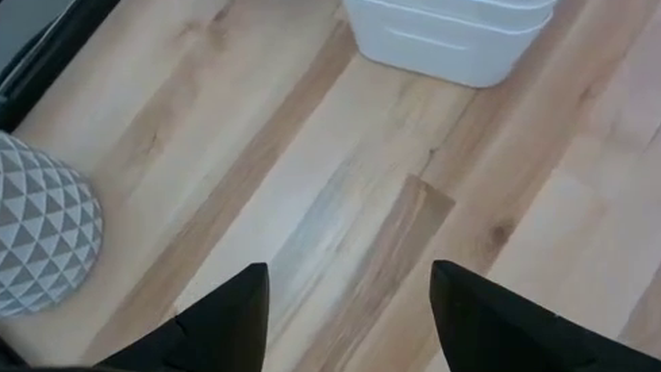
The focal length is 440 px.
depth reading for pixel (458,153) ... 33 cm
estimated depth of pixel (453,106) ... 34 cm
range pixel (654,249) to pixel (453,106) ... 17 cm
